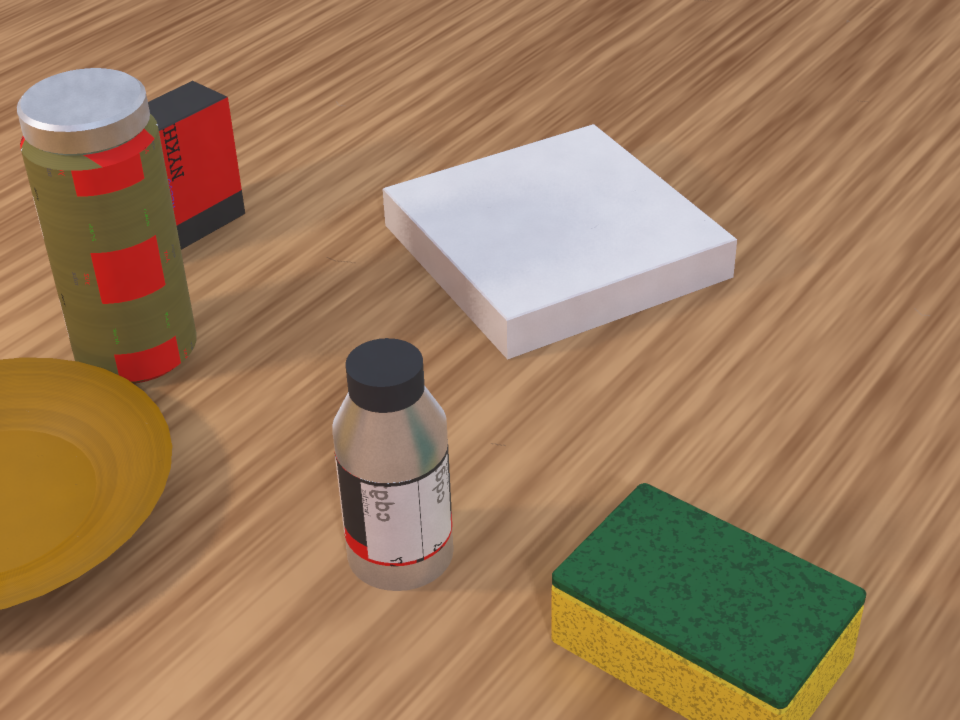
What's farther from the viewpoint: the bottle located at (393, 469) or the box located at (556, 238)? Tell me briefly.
That would be the box.

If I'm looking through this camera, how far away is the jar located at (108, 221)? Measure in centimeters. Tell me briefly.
Approximately 65.4 centimetres.

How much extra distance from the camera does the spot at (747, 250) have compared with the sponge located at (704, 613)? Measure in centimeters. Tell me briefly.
Looks like 25.4 centimetres.

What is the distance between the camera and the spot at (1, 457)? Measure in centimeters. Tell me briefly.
67.3 centimetres or so.

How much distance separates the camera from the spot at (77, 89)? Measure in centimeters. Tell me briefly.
Estimated at 65.2 centimetres.

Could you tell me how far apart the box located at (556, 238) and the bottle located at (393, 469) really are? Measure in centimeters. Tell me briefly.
Around 23.8 centimetres, point to point.

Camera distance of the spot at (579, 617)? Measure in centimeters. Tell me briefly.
The depth is 56.2 centimetres.

